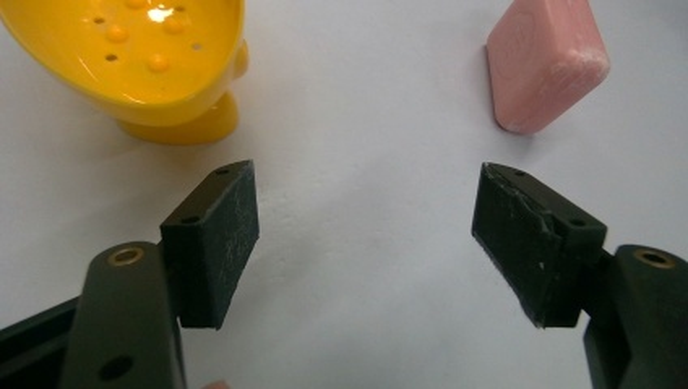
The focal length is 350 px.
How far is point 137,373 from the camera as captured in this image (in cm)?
4.8

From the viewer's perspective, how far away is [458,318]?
0.471 feet

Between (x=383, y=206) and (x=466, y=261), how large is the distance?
0.044 meters

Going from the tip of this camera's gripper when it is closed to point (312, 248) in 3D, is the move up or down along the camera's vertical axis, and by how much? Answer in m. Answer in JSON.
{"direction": "down", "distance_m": 0.027}

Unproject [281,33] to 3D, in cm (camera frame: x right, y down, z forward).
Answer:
(-3.4, -8.9, 19.3)

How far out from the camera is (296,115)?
0.171 m

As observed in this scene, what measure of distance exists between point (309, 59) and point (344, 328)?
0.137m

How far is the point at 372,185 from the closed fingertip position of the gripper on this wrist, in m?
0.055

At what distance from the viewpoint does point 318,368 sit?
124mm

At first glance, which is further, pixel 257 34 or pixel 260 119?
pixel 257 34

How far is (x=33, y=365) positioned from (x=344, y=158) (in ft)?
0.420

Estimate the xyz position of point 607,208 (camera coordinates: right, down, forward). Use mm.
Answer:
(145, 7, 192)

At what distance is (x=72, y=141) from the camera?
14.0 cm

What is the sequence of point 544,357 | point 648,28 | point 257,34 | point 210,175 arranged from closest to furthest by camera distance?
point 210,175 → point 544,357 → point 257,34 → point 648,28

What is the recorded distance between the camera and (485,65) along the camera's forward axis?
8.73 inches

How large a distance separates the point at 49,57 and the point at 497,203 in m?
0.137

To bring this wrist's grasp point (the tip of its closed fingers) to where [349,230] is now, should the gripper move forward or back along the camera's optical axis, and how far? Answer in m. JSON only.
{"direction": "forward", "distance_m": 0.042}

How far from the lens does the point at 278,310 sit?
0.425 feet

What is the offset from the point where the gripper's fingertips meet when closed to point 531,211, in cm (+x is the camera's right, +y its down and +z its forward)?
(3.9, 0.9, -2.6)

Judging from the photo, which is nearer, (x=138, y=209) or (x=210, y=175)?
(x=210, y=175)

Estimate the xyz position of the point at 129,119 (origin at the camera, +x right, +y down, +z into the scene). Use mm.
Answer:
(-64, -23, 104)

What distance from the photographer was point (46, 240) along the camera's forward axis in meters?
0.123

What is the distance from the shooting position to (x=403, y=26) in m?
0.220

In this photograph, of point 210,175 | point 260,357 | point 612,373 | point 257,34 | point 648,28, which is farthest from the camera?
point 648,28

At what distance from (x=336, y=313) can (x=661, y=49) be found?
0.339 metres

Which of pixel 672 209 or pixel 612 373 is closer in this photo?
pixel 612 373

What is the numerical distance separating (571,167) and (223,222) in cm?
19.7
